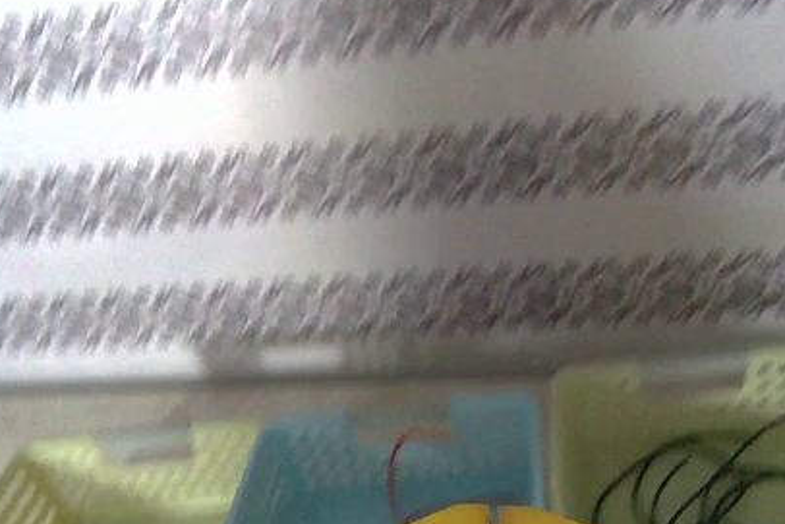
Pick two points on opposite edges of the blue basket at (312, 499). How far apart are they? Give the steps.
True size ≈ 22.2 cm
Edges: (227, 523), (538, 423)
Apparent size = sqrt((538 - 227)^2 + (523 - 423)^2) = 327 px
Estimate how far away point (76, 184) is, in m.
0.681
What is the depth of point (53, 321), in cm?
77.5
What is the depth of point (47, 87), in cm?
63.0
